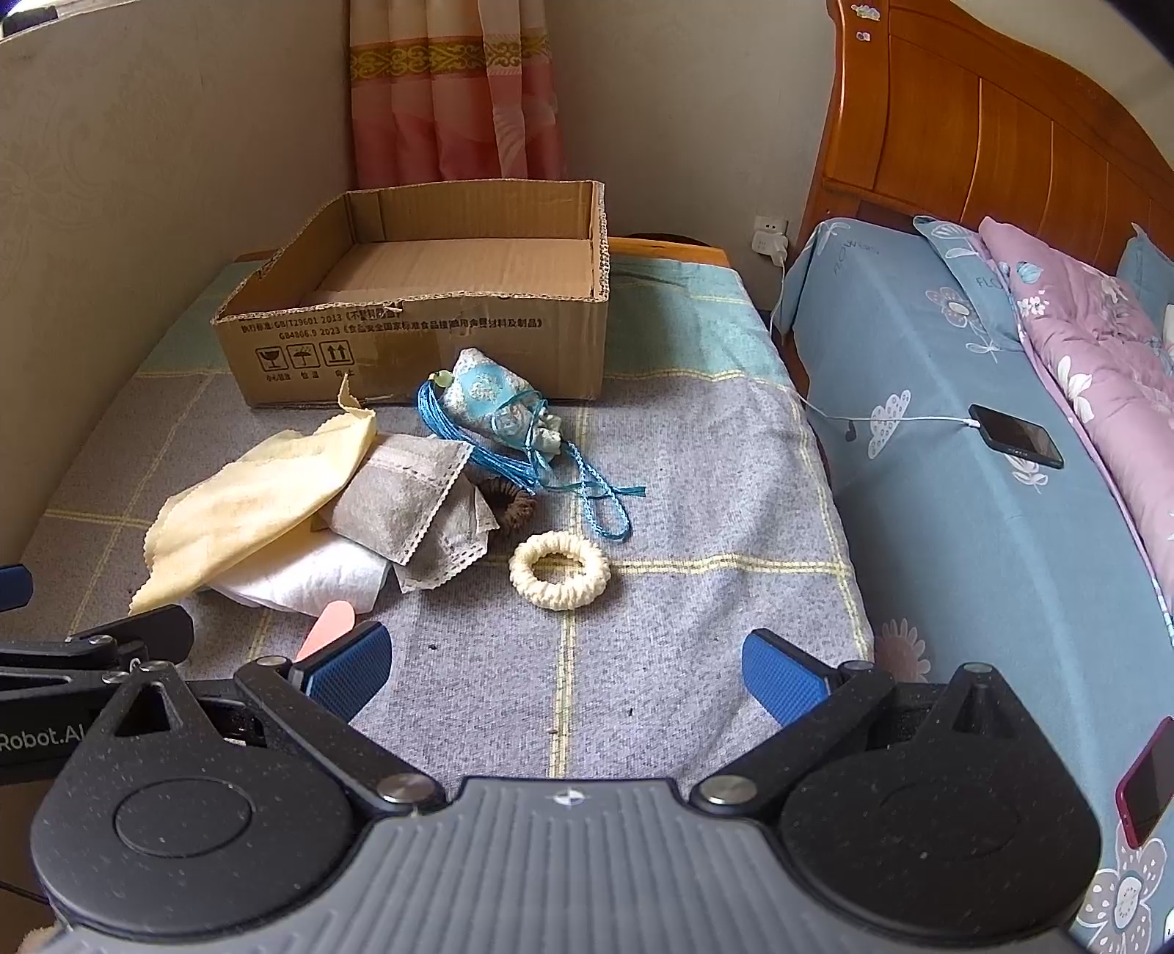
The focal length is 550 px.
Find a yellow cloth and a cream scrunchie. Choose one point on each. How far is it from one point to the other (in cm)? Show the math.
Yellow cloth: pixel (213, 525), depth ≈ 22.6 cm
Cream scrunchie: pixel (577, 591), depth ≈ 24.7 cm
Difference across the image ≈ 17.9 cm
Depth difference = 24.7 - 22.6 = 2.1 cm
Straight-line distance = sqrt(difference across the image^2 + depth difference^2) = sqrt(17.9^2 + 2.1^2) = 18.0 cm
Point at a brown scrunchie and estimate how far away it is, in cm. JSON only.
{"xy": [511, 505], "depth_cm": 27.3}
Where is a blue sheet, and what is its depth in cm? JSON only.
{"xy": [984, 555], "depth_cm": 47.9}
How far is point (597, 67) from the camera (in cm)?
91.0
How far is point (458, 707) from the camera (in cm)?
22.1
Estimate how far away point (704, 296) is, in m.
0.449
